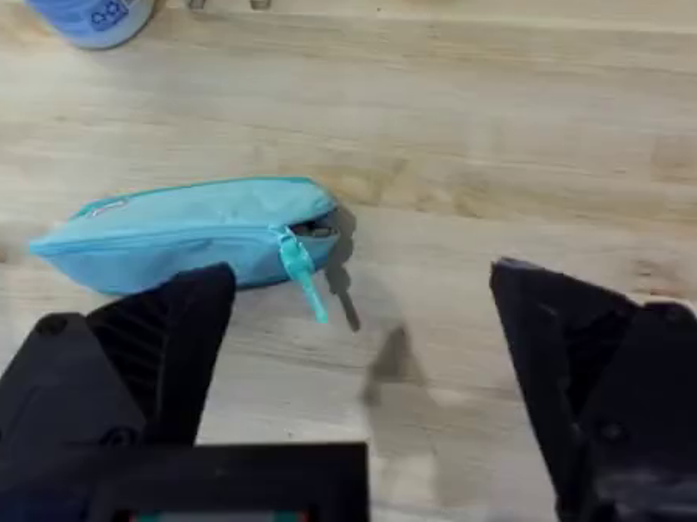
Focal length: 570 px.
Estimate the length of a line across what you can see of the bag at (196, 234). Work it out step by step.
Actual span ≈ 20.2 cm
Endpoints: (71, 218), (329, 252)
Span in the image = √((329 - 71)² + (252 - 218)²) = 260 px
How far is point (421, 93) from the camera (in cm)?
49.6
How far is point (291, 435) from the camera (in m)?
0.431
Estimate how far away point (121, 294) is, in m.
0.460
